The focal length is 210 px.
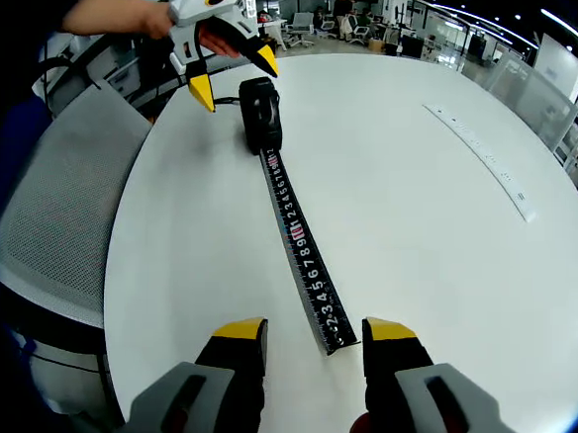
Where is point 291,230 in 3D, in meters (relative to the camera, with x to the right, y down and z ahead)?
(0.002, 0.012, 0.181)

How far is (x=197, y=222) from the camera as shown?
0.209 m

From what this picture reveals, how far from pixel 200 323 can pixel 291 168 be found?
18.6 cm

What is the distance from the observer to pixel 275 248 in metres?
0.183

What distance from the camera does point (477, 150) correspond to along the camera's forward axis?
0.763 feet

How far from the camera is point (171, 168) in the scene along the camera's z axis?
10.67 inches

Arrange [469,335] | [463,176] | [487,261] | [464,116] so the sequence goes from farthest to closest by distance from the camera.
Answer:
1. [464,116]
2. [463,176]
3. [487,261]
4. [469,335]

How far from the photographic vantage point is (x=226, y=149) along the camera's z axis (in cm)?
27.3

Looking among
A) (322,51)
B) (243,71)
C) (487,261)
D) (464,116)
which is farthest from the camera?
(322,51)

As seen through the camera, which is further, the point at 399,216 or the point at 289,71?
the point at 289,71

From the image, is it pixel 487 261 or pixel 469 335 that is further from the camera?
pixel 487 261

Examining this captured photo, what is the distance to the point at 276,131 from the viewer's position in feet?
0.766

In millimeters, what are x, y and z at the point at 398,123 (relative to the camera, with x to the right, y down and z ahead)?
(169, -150, 276)

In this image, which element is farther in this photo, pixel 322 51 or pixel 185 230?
pixel 322 51

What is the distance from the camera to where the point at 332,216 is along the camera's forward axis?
19.4 centimetres

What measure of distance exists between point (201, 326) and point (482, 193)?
355mm

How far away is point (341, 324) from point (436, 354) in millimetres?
93

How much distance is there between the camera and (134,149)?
33.7 cm

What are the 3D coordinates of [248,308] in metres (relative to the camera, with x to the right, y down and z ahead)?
(-0.034, 0.074, 0.157)

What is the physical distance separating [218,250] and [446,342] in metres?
0.223

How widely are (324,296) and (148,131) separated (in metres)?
0.502

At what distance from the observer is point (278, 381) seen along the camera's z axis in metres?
0.122

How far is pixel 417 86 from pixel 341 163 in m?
0.390
